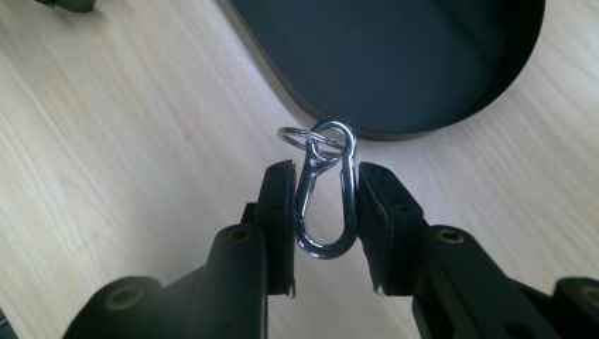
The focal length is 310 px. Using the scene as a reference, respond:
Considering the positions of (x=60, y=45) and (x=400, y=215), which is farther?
(x=60, y=45)

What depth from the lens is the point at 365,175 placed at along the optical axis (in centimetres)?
9.4

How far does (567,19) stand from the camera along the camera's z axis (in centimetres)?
19.3

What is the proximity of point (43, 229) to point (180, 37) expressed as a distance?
0.146 metres

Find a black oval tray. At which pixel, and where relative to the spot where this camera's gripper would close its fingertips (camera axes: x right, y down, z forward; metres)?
(424, 126), offset (0.068, -0.033, 0.074)

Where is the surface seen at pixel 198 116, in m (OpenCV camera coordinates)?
(-0.063, -0.033, 0.192)

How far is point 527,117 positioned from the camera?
0.189m

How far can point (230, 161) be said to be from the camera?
189 mm

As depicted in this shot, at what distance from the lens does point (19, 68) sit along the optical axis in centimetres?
19.4

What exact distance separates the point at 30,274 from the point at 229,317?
206 millimetres

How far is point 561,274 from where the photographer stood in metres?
0.181

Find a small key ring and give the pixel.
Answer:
(294, 133)

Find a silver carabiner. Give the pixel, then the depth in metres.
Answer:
[325, 249], 0.092 metres

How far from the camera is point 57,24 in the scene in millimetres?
197

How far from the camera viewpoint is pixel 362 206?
0.095m

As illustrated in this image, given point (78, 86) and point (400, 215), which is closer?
point (400, 215)

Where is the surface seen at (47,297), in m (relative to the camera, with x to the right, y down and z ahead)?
(-0.151, 0.077, 0.183)

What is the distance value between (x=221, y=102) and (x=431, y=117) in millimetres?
130

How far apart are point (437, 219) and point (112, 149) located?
8.04 inches
